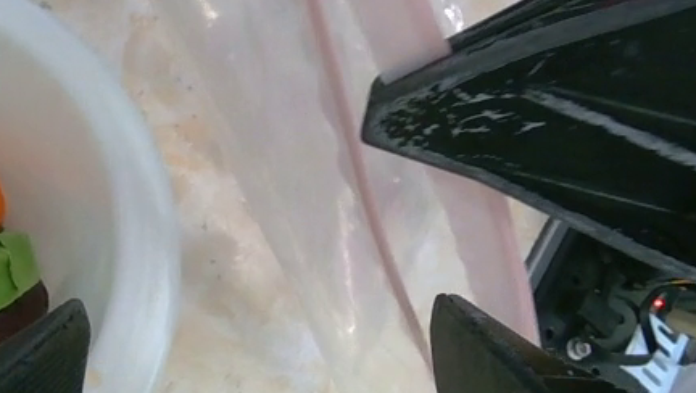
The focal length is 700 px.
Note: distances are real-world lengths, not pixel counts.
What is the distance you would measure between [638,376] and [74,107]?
1.306ft

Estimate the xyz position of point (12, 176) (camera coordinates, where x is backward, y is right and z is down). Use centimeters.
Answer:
(-25.4, -12.9, -0.8)

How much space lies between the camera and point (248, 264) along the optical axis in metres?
0.361

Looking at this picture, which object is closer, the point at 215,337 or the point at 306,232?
the point at 215,337

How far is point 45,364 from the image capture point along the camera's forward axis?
110 millimetres

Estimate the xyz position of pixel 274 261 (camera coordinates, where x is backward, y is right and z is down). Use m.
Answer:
(-0.368, -0.040, 0.035)

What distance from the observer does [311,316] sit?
1.219ft

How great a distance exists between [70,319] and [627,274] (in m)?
0.399

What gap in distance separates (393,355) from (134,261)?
0.744 ft

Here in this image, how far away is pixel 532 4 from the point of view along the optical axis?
0.481 feet

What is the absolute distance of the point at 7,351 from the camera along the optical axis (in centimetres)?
10.5

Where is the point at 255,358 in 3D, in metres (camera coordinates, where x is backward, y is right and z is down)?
(-0.353, -0.049, 0.083)

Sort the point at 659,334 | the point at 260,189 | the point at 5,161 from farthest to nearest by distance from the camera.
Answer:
the point at 659,334, the point at 260,189, the point at 5,161

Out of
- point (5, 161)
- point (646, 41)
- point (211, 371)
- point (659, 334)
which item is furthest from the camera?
point (659, 334)

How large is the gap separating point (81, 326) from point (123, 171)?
0.235 feet

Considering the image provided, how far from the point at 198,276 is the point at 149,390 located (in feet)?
0.541

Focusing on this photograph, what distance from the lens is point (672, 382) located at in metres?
0.474

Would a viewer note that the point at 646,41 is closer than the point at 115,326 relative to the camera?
Yes

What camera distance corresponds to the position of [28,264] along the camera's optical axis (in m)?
0.240

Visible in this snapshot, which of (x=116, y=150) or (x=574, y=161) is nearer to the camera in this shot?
(x=574, y=161)

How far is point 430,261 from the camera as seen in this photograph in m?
0.410

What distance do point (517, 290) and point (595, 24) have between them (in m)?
0.073

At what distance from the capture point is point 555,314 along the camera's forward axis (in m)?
0.435
